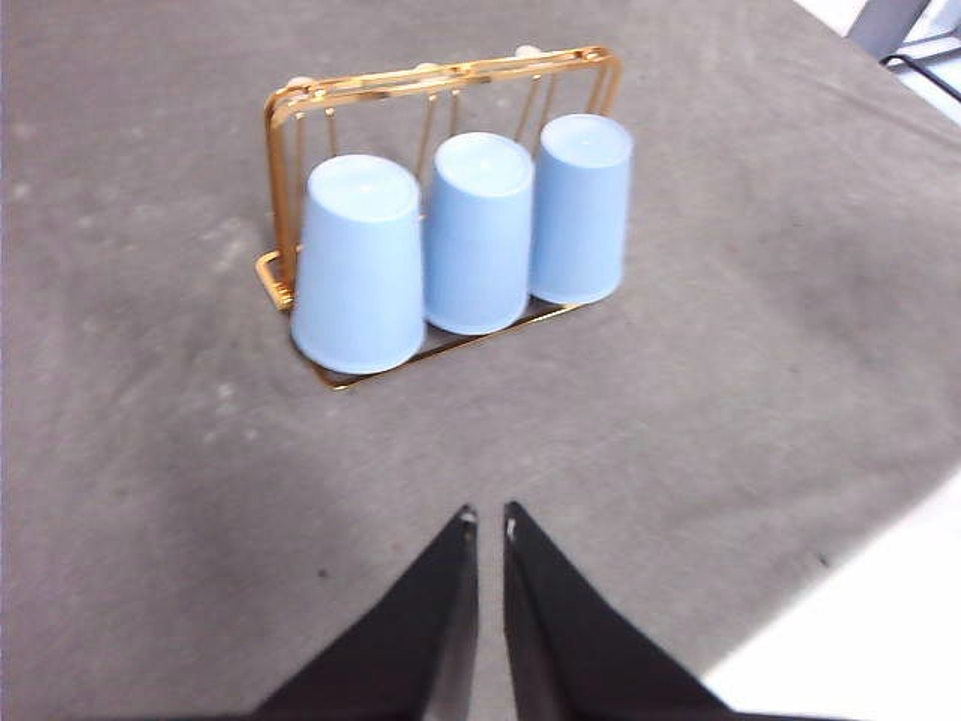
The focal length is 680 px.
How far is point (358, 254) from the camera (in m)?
0.35
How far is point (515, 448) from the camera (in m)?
0.46
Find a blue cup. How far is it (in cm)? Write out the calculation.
Location: (358, 301)
Opposite edges: (358, 155), (358, 373)
Span in the image = 373 - 155 = 218 px
Physical span: about 12.8 cm
Depth = focal length * physical span / span in the image = 680 * 12.8 / 218 = 39.9 cm
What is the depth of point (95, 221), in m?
0.50
